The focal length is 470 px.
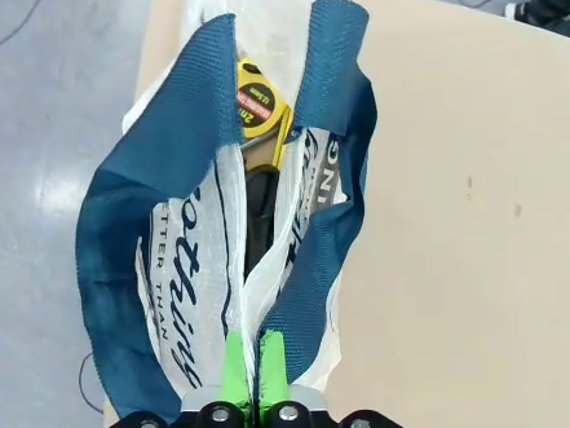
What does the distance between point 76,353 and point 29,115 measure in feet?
2.425

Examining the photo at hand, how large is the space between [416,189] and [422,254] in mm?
59

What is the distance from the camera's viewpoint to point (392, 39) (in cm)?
40.8

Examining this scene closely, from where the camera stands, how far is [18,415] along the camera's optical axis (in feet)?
4.252

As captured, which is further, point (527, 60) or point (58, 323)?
point (58, 323)

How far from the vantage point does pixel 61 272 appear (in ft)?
4.168

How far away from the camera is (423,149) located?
1.353 ft

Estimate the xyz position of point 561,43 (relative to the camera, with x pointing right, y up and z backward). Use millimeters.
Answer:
(290, 177, -407)

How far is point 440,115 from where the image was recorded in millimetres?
411

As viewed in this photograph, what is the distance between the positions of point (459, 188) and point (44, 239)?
1.225 metres

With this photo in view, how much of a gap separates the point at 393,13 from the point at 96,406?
4.474 ft

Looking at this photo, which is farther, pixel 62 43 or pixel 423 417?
pixel 62 43

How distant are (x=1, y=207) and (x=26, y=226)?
110 mm

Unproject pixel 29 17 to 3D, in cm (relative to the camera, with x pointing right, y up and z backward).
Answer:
(-79.8, 62.6, -123.3)

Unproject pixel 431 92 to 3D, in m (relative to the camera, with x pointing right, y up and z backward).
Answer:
(0.136, 0.112, -0.410)

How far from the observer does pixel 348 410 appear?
0.426 m

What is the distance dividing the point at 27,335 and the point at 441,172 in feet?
4.428

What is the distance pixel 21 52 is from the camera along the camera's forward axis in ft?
4.063

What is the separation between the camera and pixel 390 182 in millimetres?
414

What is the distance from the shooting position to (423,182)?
0.414 metres

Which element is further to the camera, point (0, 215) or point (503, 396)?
point (0, 215)
